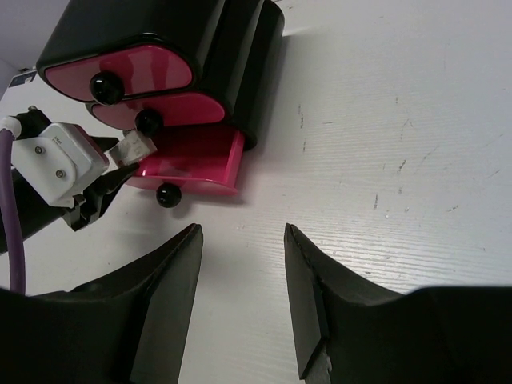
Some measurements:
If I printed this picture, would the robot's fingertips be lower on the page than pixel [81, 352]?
no
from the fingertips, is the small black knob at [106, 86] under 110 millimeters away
no
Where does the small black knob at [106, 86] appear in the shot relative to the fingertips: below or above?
above
